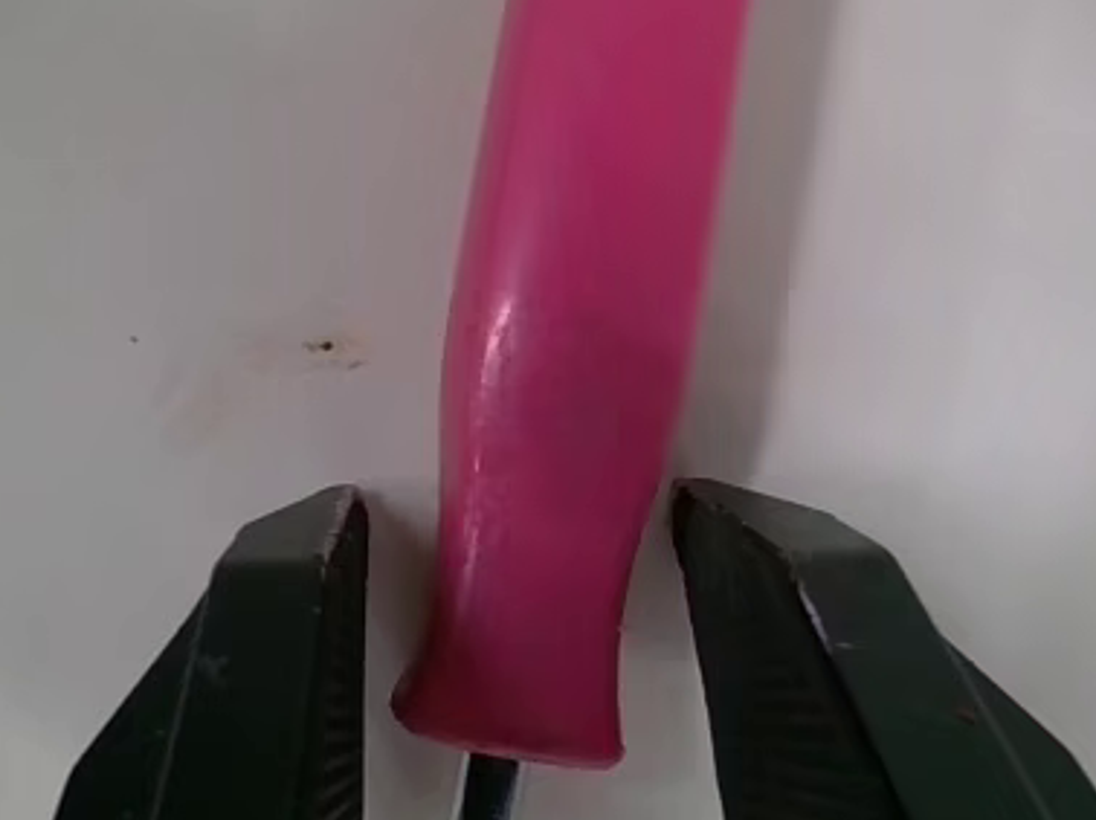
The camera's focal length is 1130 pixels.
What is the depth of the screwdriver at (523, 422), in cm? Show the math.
Physical size ≈ 1.9 cm
Edges: (443, 409), (666, 447)
Size in the image = sqrt((666 - 443)^2 + (447 - 409)^2) = 226 px
Distance = focal length * physical size / size in the image = 1130 * 1.9 / 226 = 9.5 cm
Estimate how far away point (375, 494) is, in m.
0.098
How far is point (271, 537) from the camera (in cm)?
8.5
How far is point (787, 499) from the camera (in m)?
0.092
